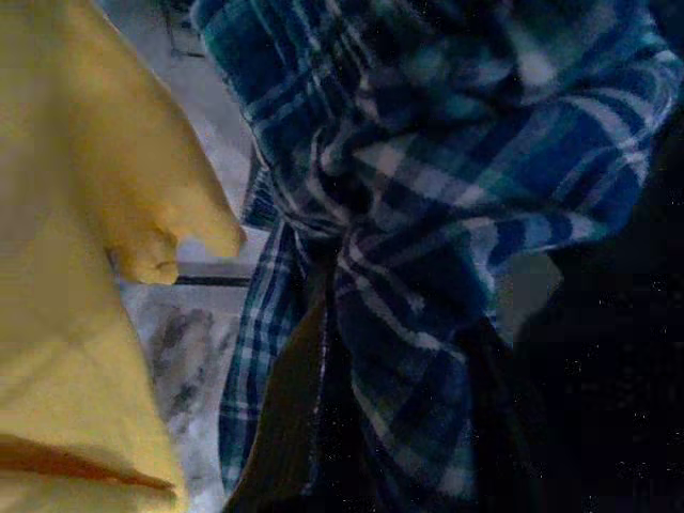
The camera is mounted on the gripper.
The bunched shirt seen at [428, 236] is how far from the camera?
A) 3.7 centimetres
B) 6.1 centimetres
B) 6.1 centimetres
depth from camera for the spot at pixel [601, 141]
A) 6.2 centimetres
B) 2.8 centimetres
A) 6.2 centimetres
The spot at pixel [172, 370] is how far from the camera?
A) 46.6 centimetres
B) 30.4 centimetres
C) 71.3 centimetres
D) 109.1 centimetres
C) 71.3 centimetres
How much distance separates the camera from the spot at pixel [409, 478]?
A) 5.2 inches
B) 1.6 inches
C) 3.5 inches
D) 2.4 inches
D) 2.4 inches
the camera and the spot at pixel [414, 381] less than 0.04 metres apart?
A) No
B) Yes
A) No
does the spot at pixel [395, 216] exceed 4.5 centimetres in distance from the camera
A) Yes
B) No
A) Yes
